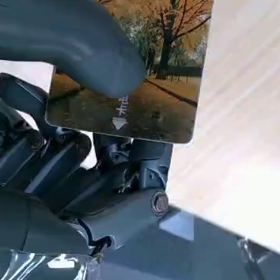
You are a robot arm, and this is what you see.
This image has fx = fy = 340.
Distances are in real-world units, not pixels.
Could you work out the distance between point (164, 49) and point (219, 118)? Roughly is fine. They're about 14 cm apart.
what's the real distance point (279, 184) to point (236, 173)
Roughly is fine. About 6 cm, straight-line.
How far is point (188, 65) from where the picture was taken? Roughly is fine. 12 cm.
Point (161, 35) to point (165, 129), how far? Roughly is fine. Estimated: 3 cm.
